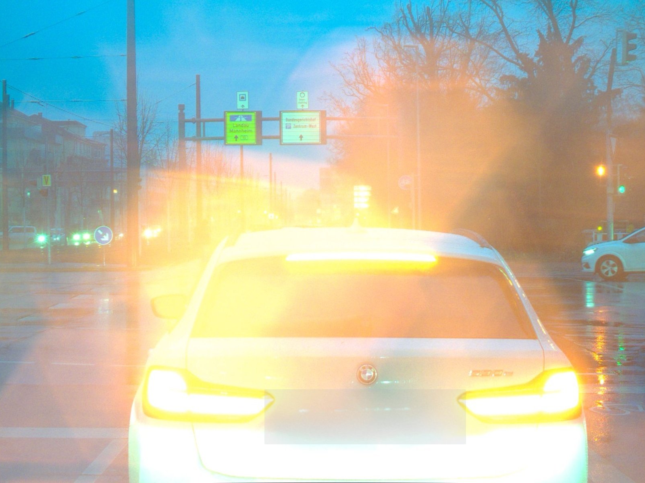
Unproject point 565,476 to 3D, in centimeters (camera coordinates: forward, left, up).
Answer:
(487, -86, -82)

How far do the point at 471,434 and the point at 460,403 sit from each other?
0.12 meters

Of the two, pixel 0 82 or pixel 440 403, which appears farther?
pixel 0 82

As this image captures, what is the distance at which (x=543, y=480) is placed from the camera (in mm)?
4866

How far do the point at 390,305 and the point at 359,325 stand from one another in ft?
0.43

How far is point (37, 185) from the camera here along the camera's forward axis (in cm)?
4856

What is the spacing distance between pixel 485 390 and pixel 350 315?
54cm

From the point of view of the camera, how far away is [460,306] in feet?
16.2

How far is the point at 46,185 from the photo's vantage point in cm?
4869

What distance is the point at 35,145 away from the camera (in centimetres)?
4855

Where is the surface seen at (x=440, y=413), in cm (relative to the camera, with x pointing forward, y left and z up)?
(492, -42, -61)

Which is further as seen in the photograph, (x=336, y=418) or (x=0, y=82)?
(x=0, y=82)

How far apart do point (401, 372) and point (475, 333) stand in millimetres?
300

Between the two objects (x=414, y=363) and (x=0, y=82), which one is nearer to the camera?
(x=414, y=363)

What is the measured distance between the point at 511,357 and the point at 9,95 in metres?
45.3

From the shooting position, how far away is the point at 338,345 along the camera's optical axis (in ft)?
16.0

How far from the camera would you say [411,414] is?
4.86 m

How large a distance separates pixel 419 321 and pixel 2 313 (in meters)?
40.6

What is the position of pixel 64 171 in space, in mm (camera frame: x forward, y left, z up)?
(48677, 9096, 2445)

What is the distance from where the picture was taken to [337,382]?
15.9ft

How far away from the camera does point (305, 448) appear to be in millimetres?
4849
